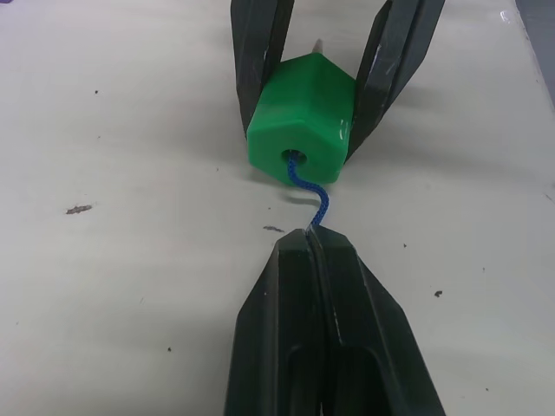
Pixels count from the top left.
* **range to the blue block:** not in frame
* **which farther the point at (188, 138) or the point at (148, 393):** the point at (188, 138)
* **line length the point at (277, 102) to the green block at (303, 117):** 1.1 cm
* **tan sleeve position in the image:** no tan sleeve in view
